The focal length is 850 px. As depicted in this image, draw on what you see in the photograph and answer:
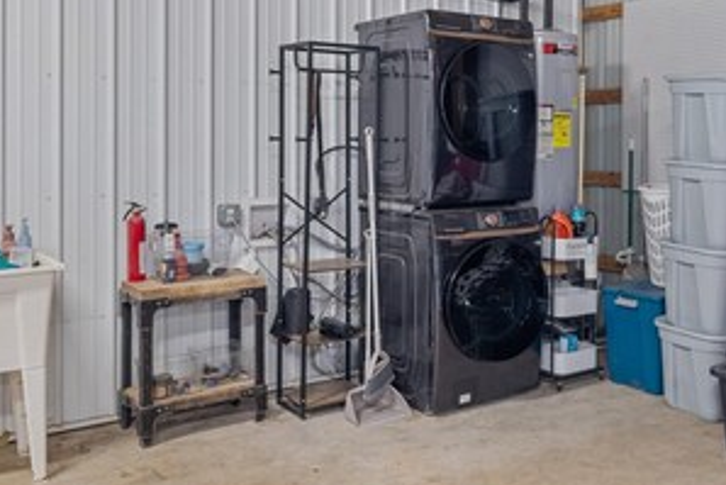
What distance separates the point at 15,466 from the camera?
12.2 feet

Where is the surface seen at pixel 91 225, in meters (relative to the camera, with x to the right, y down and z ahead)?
(-1.18, -0.09, 4.03)

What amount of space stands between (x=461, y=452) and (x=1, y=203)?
2177mm

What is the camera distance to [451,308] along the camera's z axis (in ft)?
13.0

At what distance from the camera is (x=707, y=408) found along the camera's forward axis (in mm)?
3815

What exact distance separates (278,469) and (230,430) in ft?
1.79

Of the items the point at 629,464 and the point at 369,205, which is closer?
the point at 629,464

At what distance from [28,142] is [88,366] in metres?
1.03

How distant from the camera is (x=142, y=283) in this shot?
3881mm

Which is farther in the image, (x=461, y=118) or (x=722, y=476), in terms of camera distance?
(x=461, y=118)

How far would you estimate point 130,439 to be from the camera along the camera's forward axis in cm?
396

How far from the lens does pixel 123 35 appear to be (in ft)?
13.2

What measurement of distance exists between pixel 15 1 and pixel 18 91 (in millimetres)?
383

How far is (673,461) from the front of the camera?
11.1 ft

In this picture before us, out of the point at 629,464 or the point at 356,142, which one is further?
the point at 356,142

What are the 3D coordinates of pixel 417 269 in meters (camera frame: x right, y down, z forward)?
(0.27, 0.12, 4.03)

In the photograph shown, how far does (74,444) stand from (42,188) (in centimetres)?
109

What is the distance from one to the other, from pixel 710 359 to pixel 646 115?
5.87 ft

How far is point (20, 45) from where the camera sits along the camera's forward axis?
150 inches

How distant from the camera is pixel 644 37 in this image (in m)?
4.95

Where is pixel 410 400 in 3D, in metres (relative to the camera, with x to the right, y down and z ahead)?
(0.24, 0.74, 4.18)
